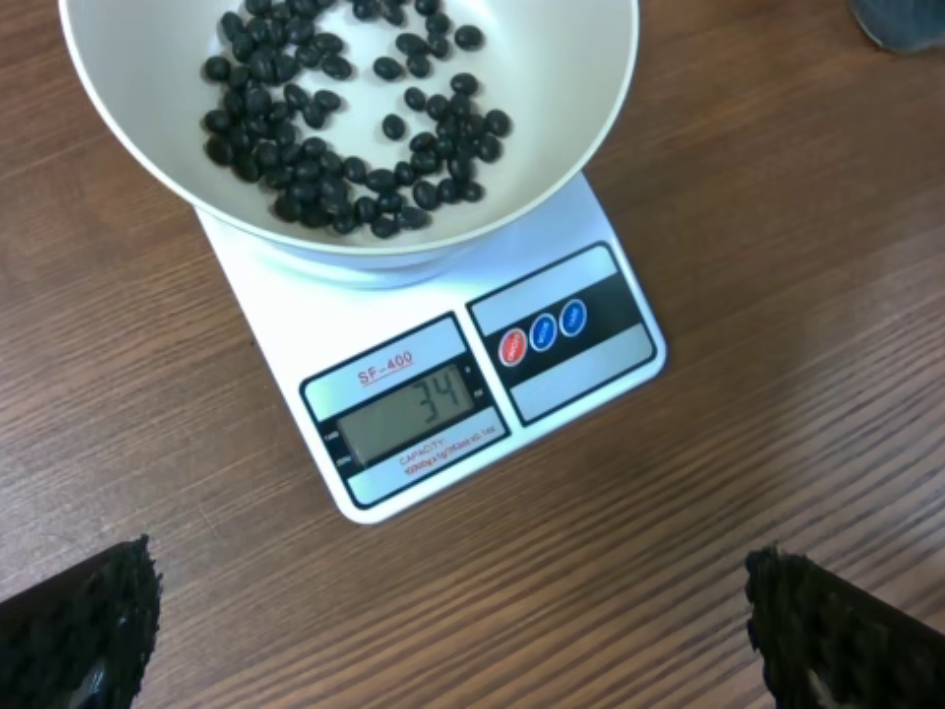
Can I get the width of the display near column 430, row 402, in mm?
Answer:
My estimate is 20 mm.
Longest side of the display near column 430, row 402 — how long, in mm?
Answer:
I'd put the display near column 430, row 402 at 50 mm.
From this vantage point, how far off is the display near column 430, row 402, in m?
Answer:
Roughly 0.254 m from the viewpoint.
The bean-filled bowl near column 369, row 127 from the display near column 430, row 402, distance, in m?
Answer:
0.109 m or so.
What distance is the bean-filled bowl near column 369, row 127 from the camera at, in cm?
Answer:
About 24.6 cm.
